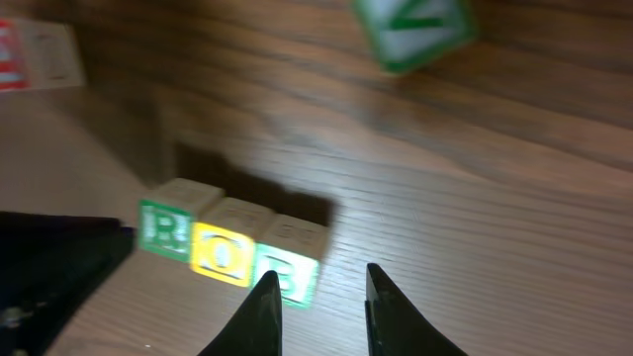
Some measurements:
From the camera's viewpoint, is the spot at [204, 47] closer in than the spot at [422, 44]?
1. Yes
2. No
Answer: 2. No
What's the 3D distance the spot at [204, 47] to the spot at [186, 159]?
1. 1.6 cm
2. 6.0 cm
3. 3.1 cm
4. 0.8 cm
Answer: 2. 6.0 cm
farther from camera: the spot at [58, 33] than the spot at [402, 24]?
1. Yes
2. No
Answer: 1. Yes
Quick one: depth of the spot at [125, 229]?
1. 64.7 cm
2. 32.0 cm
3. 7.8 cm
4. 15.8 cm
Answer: 4. 15.8 cm
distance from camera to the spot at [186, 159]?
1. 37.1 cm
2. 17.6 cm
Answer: 2. 17.6 cm
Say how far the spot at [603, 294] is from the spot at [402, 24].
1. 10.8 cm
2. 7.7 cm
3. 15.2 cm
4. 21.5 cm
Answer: 3. 15.2 cm
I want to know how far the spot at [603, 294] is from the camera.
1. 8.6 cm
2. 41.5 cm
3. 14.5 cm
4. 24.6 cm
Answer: 3. 14.5 cm
